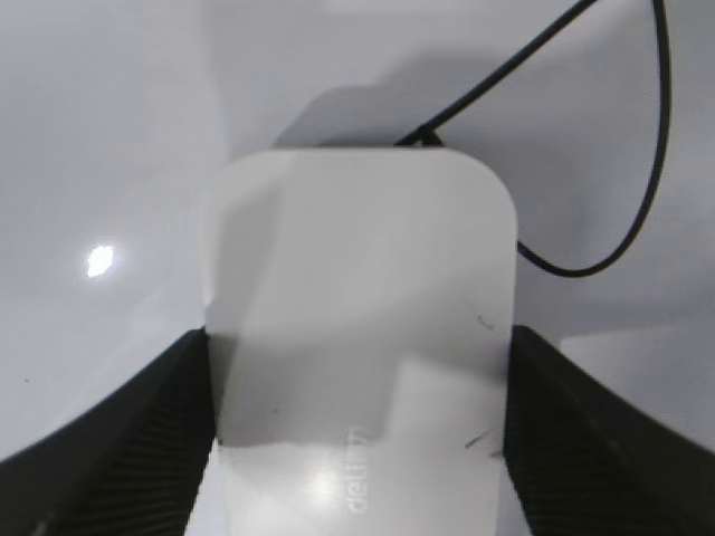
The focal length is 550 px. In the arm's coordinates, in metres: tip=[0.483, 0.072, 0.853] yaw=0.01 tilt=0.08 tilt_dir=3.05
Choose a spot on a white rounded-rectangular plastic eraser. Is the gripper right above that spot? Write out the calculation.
White rounded-rectangular plastic eraser: at (364, 324)
Spot straight below the gripper: (354, 362)
Error right in the image: about 0.002 m
Error up in the image: about 0.014 m
Image right, in the arm's axes = (cos(yaw), sin(yaw)) = (cos(0.01), sin(0.01)) = (1.000, 0.010)
Image up, in the arm's axes = (-sin(yaw), cos(yaw)) = (-0.010, 1.000)
Move = error right * image right + error up * image up = 0.002 * (1.000, 0.010) + 0.014 * (-0.010, 1.000) = (0.002, 0.014) m
Goal = tip + move = (0.483, 0.072) + (0.002, 0.014) = (0.485, 0.086) m
Length of the move = sqrt(0.002^2 + 0.014^2) = 0.014 m
Lined up (within 0.02 m)? 0.014 < 0.02, so yes
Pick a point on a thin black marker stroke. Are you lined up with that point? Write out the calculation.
Thin black marker stroke: at (642, 216)
Spot straight below the gripper: (354, 362)
Error right in the image: about 0.067 m
Error up in the image: about 0.025 m
Image right, in the arm's axes = (cos(yaw), sin(yaw)) = (cos(0.01), sin(0.01)) = (1.000, 0.010)
Image up, in the arm's axes = (-sin(yaw), cos(yaw)) = (-0.010, 1.000)
Move = error right * image right + error up * image up = 0.067 * (1.000, 0.010) + 0.025 * (-0.010, 1.000) = (0.067, 0.026) m
Goal = tip + move = (0.483, 0.072) + (0.067, 0.026) = (0.550, 0.098) m
Length of the move = sqrt(0.067^2 + 0.026^2) = 0.072 m
Lined up (within 0.02 m)? 0.072 >= 0.02, so no
